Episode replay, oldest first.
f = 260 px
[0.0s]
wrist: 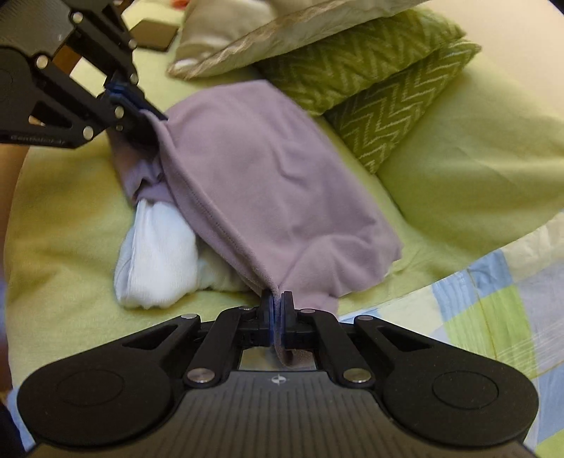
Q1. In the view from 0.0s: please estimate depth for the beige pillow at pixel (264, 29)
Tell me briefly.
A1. Maybe 9.8 in.

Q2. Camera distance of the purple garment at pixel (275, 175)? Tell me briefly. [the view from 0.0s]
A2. Around 8.9 in.

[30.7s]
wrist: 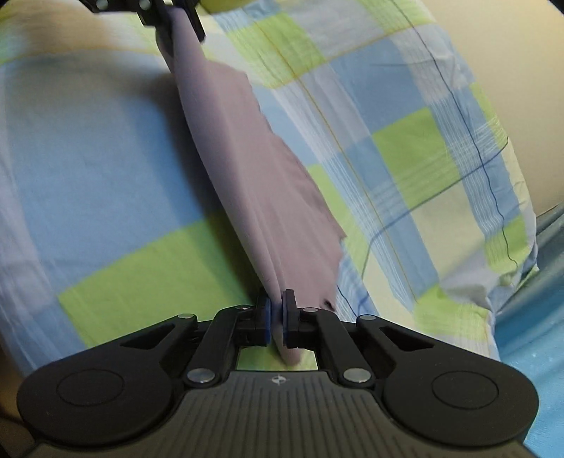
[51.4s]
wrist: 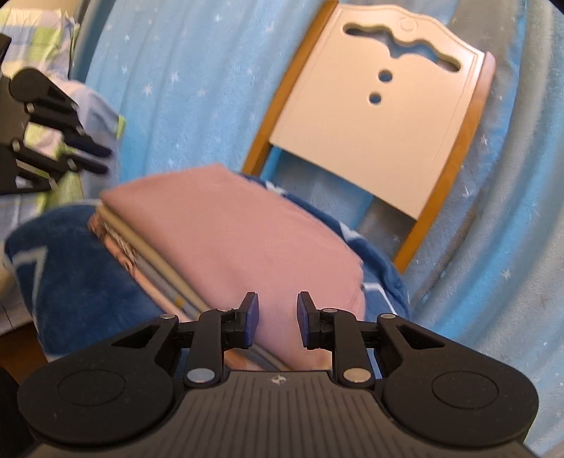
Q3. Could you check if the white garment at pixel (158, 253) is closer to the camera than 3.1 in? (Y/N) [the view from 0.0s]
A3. N.

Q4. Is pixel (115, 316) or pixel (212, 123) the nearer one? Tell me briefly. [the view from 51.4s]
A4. Going with pixel (115, 316).

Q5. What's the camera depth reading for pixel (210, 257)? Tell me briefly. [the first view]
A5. Somewhere near 6.6 in.

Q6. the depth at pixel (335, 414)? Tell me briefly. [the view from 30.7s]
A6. Roughly 1.7 in from the viewpoint.

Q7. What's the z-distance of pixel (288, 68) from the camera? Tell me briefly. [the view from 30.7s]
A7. Close to 17.4 in.

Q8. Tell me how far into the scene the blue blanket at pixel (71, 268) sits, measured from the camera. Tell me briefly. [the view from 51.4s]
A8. Depth: 7.2 in.

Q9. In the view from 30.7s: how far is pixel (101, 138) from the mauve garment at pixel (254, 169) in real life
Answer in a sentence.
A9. They're about 4.4 in apart.

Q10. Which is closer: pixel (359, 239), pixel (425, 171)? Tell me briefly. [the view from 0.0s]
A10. Going with pixel (359, 239).

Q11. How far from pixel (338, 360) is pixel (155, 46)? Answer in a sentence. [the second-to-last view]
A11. I get 11.9 in.

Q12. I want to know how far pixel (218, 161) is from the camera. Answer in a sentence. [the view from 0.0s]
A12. I'd say 7.4 in.

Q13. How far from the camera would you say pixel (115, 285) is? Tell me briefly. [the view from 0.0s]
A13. 5.0 in.

